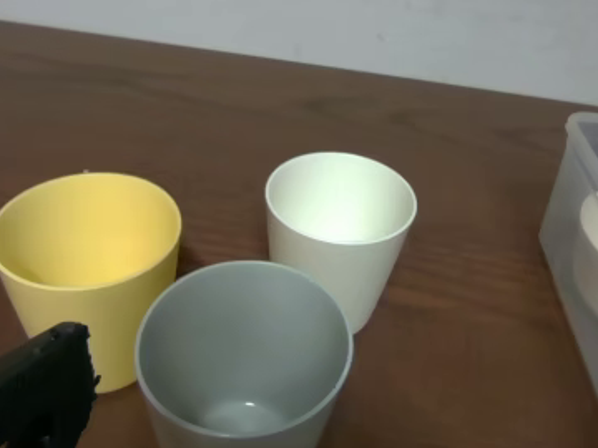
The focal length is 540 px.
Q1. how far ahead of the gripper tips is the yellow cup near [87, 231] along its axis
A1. 15 centimeters

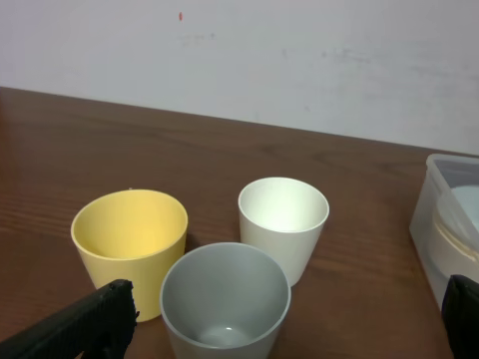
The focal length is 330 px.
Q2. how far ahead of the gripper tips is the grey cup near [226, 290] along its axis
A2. 11 centimeters

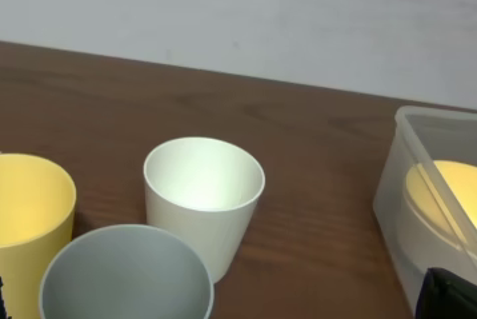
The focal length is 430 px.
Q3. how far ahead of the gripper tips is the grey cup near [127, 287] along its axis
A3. 11 centimeters

